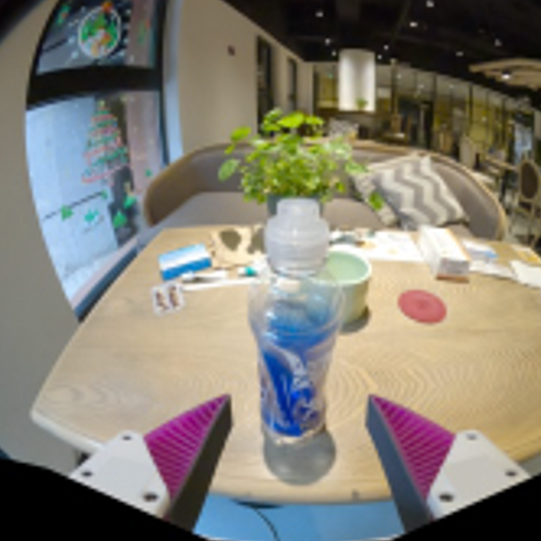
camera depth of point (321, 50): 171.6 inches
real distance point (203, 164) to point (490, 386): 66.4 inches
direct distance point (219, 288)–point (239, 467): 13.0 inches
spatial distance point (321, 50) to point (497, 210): 210.9 inches
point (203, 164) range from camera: 62.6 inches
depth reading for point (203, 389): 13.0 inches
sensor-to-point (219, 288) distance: 20.4 inches
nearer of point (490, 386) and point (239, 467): point (239, 467)
